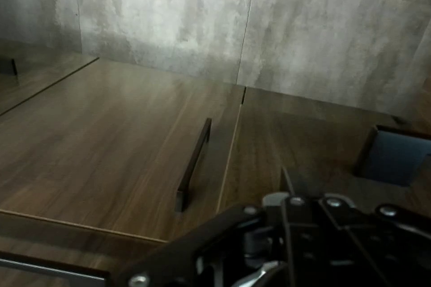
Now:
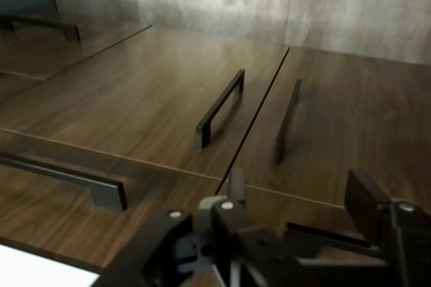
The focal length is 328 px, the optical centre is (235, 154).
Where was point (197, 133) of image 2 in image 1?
[178, 196]
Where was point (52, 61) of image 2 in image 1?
out of view
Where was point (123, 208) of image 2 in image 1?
out of view
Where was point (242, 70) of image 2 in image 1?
[209, 119]
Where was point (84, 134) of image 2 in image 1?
[42, 199]
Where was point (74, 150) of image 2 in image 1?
[34, 223]
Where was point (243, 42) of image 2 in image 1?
[199, 81]
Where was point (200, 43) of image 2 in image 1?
[155, 81]
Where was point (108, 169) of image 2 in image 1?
[79, 245]
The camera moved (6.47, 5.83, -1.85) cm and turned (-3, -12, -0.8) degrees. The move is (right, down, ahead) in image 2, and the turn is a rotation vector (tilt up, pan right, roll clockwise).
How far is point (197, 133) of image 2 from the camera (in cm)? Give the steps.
Same point in image 1: (178, 196)
Lens distortion: small
Corrected for the turn = (178, 196) rotated by (3, 12, 0.8) degrees = (247, 178)
Parallax in x = 247 - 197 = 50 px
Pixels from centre = 247 - 235 = 12 px
Depth = (focal length * move right - pixels from centre * move ahead) / parallax = (328 * 6.47 - 12 * (-1.85)) / 50 = (2122.16 - (-22.2)) / 50 = 2144.36 / 50 = 42.9 cm
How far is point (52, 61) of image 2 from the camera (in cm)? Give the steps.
Same point in image 1: out of view, so can't triangulate
Depth: about 66.3 cm
